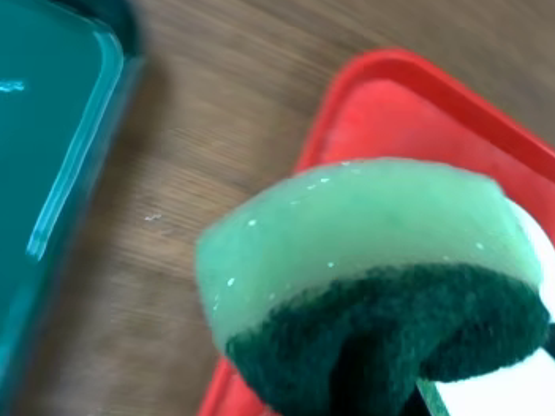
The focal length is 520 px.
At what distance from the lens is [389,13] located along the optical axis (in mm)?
302

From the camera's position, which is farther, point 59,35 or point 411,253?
point 59,35

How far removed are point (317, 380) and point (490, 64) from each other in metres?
0.317

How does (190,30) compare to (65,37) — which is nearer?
(65,37)

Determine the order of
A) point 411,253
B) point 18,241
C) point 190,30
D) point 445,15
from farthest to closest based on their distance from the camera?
point 445,15 > point 190,30 > point 18,241 > point 411,253

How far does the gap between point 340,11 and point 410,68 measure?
2.02 inches

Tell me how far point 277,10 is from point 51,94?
119 mm

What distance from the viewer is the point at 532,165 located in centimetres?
32.7

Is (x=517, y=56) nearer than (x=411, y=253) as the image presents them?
No

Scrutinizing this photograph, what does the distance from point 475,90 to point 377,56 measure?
0.084m

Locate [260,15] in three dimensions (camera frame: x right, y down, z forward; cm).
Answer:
(-0.8, -10.2, 27.7)

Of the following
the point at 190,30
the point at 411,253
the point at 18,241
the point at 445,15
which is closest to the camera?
the point at 411,253

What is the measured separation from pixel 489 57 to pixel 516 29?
0.035 meters

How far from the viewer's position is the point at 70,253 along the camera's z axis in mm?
245

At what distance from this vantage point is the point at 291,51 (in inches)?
11.08

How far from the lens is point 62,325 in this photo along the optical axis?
0.244 metres

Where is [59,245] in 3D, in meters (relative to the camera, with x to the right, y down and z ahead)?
(-0.093, 0.017, 0.241)

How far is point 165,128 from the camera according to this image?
260 mm

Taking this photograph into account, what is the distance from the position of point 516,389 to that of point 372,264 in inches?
12.36

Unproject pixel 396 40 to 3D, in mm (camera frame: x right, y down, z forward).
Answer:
(72, -101, 303)

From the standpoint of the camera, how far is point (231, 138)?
0.884ft

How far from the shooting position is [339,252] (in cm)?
6.0

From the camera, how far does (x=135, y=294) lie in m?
0.253
